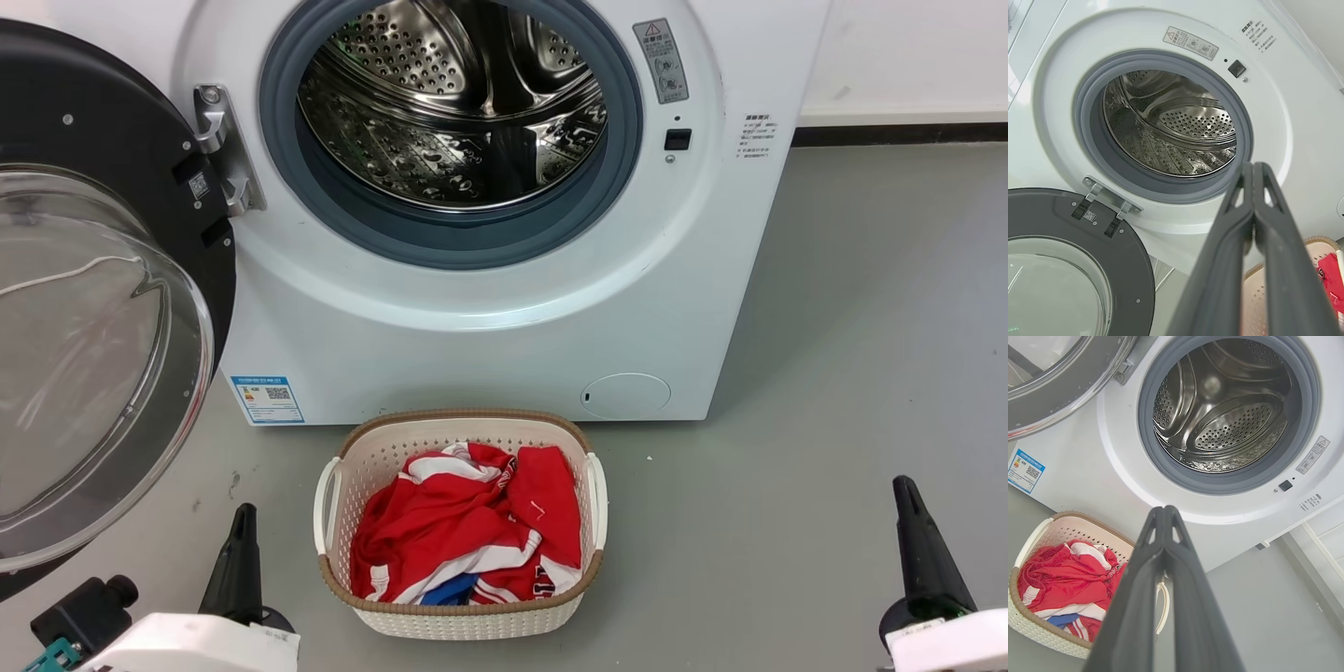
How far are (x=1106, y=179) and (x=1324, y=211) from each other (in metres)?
0.48

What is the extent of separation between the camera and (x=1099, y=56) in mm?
485

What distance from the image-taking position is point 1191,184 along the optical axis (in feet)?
2.20

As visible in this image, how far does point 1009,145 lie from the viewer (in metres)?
0.64

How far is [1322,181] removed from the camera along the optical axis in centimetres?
50.7

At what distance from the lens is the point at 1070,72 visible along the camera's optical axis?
0.52 m

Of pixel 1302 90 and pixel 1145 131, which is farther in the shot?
pixel 1145 131

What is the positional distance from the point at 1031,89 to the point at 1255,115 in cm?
38.6

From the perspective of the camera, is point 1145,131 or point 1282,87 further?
point 1145,131

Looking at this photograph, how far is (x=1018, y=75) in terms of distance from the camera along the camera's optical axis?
0.54m

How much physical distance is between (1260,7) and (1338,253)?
16.19 inches

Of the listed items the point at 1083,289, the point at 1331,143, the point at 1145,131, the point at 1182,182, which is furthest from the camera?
the point at 1145,131

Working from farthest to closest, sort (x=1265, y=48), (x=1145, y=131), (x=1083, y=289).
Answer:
1. (x=1145, y=131)
2. (x=1083, y=289)
3. (x=1265, y=48)

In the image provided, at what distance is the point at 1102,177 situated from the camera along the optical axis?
26.25 inches

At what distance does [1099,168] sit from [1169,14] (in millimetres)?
360

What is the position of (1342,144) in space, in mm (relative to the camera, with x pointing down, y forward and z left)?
(-42, 448, -290)

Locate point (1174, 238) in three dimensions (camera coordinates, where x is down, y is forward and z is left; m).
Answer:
(0.171, 0.714, 0.003)

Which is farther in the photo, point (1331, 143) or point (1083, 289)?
point (1083, 289)

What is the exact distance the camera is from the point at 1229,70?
0.44 m

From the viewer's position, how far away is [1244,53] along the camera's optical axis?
16.36 inches

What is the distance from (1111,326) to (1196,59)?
21.26 inches

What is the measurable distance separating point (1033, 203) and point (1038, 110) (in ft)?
0.58

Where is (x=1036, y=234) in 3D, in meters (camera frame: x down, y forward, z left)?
(0.122, 0.605, 0.253)
